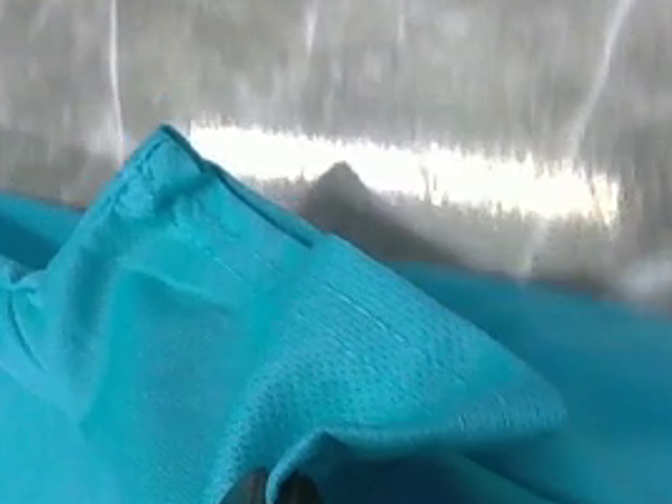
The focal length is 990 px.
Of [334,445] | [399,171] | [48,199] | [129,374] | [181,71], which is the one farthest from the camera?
[48,199]

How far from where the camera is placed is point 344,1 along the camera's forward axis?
254 mm

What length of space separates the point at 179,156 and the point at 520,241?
8.0cm

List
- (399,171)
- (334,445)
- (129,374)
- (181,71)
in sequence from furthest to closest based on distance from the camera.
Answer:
1. (181,71)
2. (399,171)
3. (129,374)
4. (334,445)

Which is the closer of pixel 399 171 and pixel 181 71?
pixel 399 171

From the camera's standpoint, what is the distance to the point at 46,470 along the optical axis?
0.985 ft

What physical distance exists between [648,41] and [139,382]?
5.20 inches

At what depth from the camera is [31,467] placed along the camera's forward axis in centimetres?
30.3

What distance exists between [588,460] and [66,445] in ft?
0.554

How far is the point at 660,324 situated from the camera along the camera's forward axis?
21.2cm

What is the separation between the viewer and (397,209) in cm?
24.7

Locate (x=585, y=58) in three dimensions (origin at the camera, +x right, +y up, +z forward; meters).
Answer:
(0.055, 0.042, 0.226)

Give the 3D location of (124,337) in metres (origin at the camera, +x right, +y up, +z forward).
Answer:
(-0.047, -0.019, 0.219)

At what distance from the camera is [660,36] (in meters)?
0.219

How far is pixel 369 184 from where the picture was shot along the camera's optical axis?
25.0 centimetres

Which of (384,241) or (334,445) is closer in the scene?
(334,445)

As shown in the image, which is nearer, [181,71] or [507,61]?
[507,61]

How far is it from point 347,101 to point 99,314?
8.2 centimetres

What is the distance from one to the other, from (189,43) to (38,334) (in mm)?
94

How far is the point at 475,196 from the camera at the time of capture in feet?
0.779

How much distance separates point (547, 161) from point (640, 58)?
29 millimetres

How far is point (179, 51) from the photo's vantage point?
277 millimetres

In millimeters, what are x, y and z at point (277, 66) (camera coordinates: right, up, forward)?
(-15, 47, 263)
